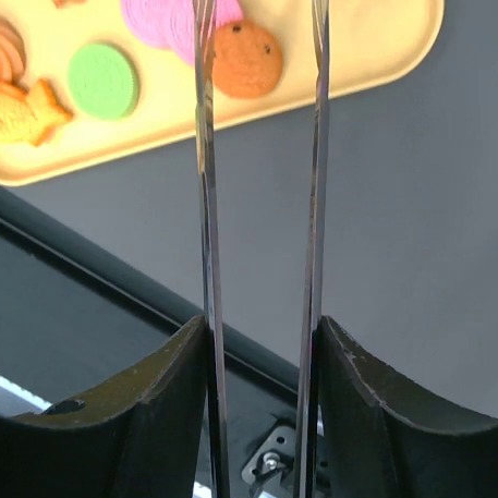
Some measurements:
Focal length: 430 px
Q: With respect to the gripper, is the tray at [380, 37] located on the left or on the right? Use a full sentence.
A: To bring the tool in line with the tray at [380, 37], nudge it right.
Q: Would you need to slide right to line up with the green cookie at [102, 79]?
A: No
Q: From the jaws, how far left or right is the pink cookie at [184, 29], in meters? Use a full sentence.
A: Measured left/right from the fingertips, the pink cookie at [184, 29] sits 0.045 meters left.
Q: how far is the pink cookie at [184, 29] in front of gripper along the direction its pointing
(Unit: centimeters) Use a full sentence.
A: Counting only the direction the gripper points, the pink cookie at [184, 29] is ahead of the jaw tips by 17.3 centimeters.
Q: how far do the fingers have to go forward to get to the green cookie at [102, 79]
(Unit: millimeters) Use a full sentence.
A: The axial distance from the jaws to the green cookie at [102, 79] is 169 millimeters.
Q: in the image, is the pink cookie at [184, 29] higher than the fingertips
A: Yes.
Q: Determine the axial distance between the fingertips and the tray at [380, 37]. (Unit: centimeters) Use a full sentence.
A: The forward distance from the fingertips along the tool axis to the tray at [380, 37] is 16.8 centimeters.
